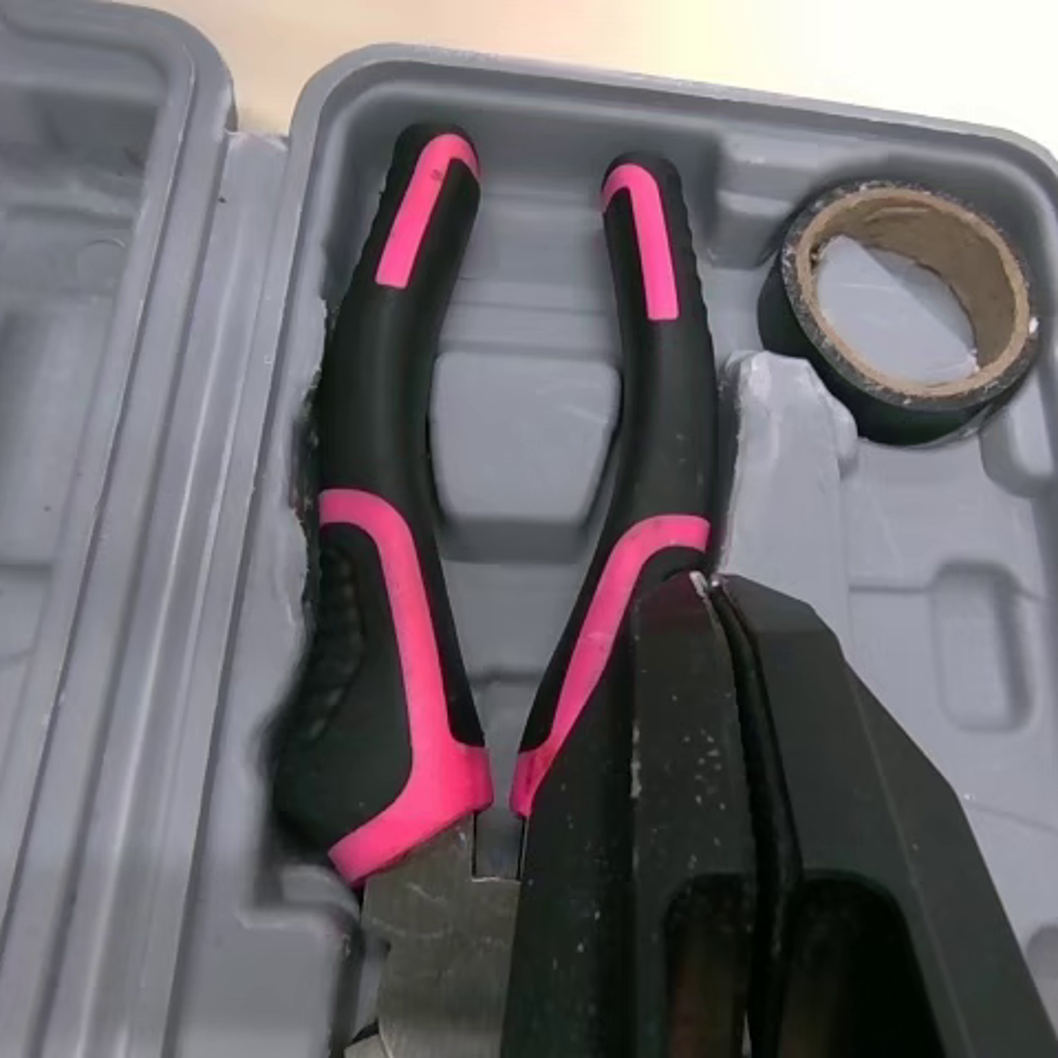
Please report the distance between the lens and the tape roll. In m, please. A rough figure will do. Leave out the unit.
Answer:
0.14
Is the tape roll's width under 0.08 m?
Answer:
yes
